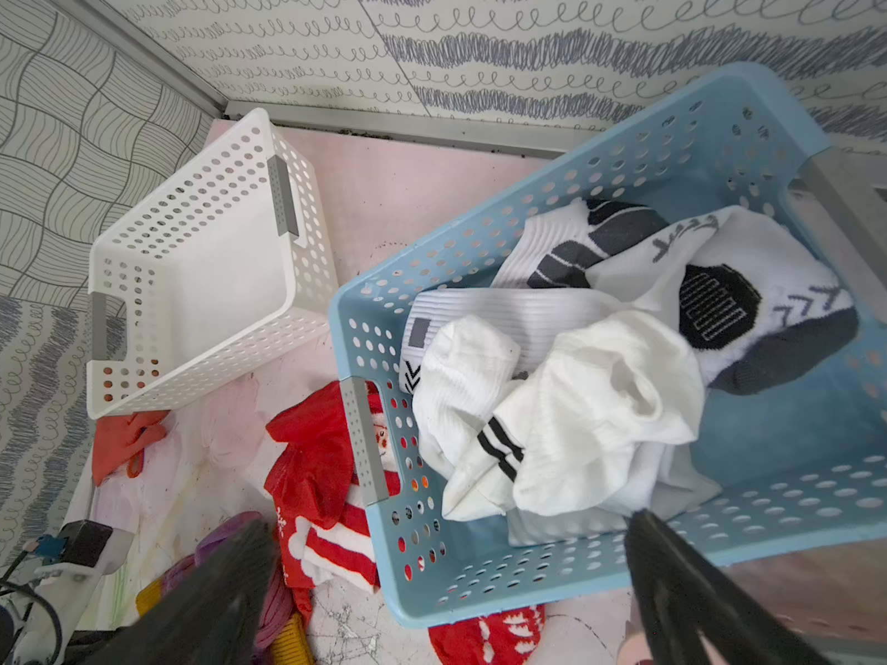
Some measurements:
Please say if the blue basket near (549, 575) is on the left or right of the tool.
Right
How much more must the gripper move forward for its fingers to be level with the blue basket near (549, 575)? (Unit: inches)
2.4 in
